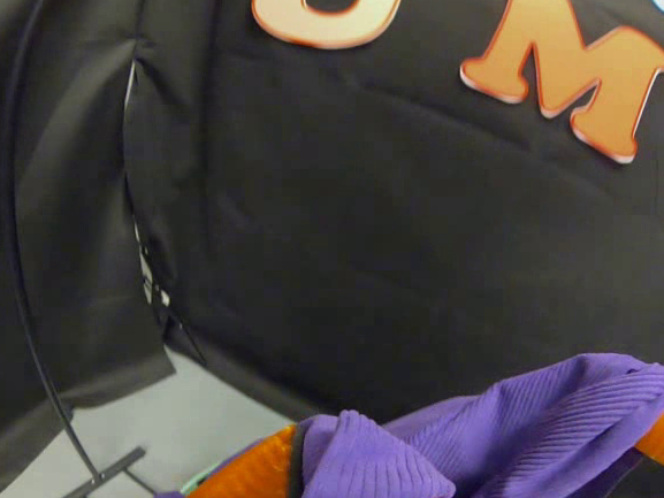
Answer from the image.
- How far into the scene is the surface at <410, 493>, counting from the camera?
- 8.1 cm.
- How far does the camera sit from the surface at <139, 361>?
- 78.9 cm.
- Is the surface at <47, 444> nearer to the point the photo was taken from than the surface at <589, 444>?
- No.
- Where along the depth axis is the surface at <104, 460>, counting from the camera?
- 59.2 cm.
